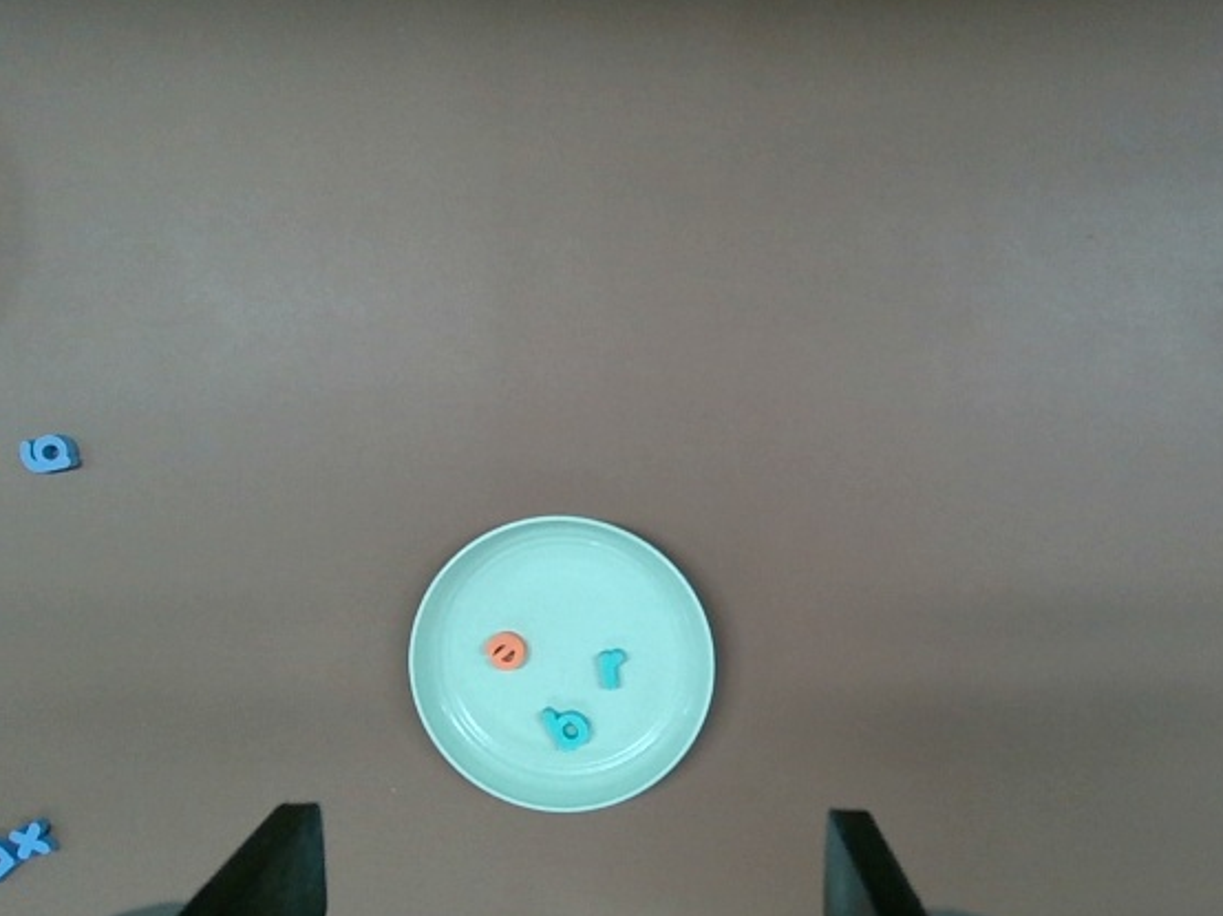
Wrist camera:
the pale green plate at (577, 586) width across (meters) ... 0.198
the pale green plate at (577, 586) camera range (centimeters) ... 56.4
